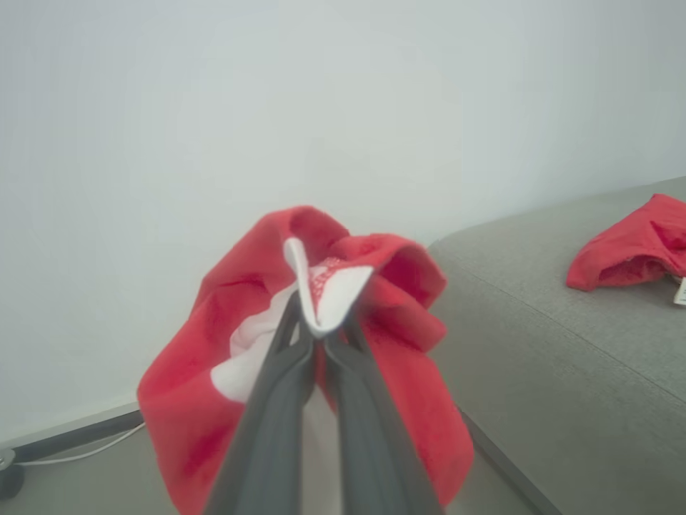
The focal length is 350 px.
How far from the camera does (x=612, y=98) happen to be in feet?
2.926

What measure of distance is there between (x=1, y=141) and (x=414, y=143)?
664mm

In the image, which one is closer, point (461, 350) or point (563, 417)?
point (563, 417)

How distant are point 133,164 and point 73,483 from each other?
591mm

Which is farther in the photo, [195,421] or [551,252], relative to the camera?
[551,252]

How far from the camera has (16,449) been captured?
58.5 centimetres

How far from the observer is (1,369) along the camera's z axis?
534 millimetres

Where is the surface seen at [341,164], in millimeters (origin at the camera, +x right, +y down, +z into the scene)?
(-2, -175, 665)

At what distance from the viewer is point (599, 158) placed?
998 mm

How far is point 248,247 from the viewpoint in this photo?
0.393ft

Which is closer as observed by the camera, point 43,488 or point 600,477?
point 600,477

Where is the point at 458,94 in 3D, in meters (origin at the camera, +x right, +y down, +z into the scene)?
(0.227, -0.321, 0.704)

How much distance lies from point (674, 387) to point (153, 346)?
76.0 centimetres

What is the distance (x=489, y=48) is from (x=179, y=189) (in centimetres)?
62.7

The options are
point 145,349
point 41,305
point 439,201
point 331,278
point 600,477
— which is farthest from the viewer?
point 439,201

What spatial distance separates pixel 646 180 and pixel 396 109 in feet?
3.406

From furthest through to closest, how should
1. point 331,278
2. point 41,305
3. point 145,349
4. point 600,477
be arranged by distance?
point 145,349
point 41,305
point 600,477
point 331,278

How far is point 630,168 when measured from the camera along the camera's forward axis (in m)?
1.094

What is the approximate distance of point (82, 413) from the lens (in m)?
0.637

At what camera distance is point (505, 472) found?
573mm

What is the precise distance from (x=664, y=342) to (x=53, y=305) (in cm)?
83.8

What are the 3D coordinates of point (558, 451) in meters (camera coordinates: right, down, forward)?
(0.272, 0.245, 0.432)

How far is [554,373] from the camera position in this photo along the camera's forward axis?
1.415 feet
